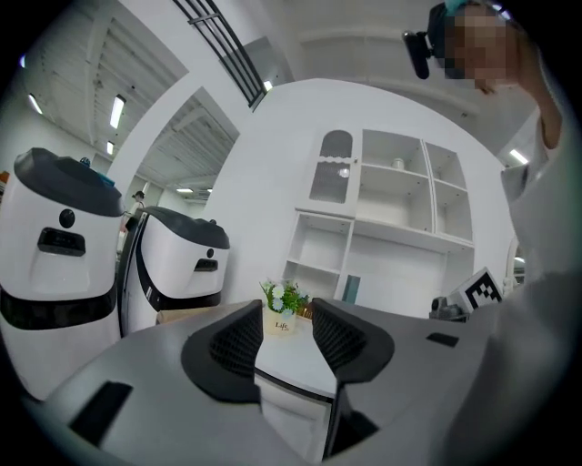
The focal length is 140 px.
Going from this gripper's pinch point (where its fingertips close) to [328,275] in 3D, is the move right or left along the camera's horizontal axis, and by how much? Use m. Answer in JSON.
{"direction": "right", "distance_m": 0.227}

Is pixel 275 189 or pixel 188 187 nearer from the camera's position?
pixel 275 189

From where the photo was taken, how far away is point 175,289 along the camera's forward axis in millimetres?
501

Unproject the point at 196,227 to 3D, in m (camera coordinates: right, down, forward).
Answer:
(-0.466, -0.025, 0.616)

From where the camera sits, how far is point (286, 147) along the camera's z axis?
3.785ft

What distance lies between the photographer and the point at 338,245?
819 mm

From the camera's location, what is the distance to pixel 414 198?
671 mm

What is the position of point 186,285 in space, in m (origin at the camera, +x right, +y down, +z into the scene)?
(-0.503, 0.257, 0.559)

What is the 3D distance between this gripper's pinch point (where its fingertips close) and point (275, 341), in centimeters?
36.7

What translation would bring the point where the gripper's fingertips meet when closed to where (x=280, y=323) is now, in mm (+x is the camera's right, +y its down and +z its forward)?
(-36, 235, 280)

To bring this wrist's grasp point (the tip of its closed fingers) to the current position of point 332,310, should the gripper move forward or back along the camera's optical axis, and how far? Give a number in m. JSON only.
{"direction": "back", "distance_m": 0.030}

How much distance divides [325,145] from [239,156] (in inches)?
42.24

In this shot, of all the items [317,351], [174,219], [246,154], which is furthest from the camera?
[246,154]

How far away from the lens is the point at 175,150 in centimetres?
245.4

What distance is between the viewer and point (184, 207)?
16.484 ft

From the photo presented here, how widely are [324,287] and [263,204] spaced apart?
75.5 cm

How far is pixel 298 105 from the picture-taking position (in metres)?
1.326

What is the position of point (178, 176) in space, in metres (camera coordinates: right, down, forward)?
(-3.885, -2.001, 3.850)

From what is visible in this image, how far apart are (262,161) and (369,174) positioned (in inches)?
37.87

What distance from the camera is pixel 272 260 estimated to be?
92.6 cm

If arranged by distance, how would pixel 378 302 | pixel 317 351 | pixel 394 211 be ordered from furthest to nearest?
pixel 394 211, pixel 378 302, pixel 317 351

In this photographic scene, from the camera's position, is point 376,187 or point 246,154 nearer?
point 376,187

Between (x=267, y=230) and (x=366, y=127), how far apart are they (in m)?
0.980

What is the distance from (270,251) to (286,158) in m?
0.806

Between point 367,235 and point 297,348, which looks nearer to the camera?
point 297,348

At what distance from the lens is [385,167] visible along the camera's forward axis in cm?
60.3

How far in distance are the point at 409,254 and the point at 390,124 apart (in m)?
1.128
